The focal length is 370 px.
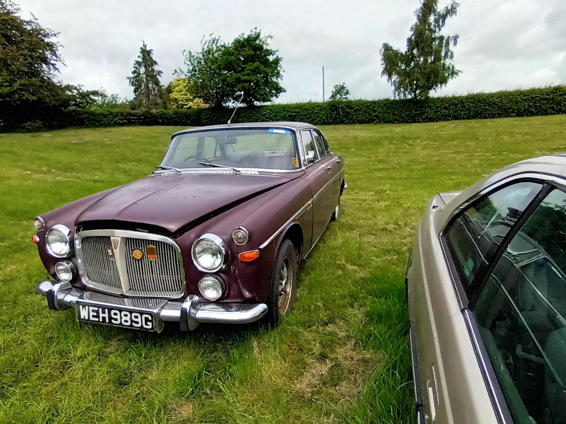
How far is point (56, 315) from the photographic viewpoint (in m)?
3.09

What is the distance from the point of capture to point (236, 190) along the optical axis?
3021mm

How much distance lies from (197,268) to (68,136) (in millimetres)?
21339

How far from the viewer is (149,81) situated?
46.2 metres

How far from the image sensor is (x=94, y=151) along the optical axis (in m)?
14.4

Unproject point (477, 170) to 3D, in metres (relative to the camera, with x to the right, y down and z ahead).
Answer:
(5.30, -1.14, 10.75)

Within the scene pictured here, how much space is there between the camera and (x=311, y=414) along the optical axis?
2146 mm

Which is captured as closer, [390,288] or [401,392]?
[401,392]

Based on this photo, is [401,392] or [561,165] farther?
[401,392]

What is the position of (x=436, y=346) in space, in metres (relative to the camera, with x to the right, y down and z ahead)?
(0.63, 0.55, 1.59)

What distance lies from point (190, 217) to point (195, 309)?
0.61 meters

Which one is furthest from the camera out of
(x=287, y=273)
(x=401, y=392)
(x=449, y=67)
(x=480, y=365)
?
(x=449, y=67)

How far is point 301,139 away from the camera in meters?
4.18

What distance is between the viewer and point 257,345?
2.67 metres

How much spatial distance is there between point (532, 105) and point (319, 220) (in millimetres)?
25158

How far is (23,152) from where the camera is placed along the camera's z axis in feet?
42.6

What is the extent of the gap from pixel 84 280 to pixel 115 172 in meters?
8.83

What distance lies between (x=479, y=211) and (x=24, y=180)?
33.6 feet

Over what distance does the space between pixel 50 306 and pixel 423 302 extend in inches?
101

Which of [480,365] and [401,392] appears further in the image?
[401,392]

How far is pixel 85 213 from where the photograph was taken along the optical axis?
261 centimetres

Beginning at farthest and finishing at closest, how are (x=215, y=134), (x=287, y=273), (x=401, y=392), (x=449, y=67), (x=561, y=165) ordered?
(x=449, y=67) > (x=215, y=134) > (x=287, y=273) > (x=401, y=392) > (x=561, y=165)

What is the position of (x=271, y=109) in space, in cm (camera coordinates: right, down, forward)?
(-88, -750, 2722)
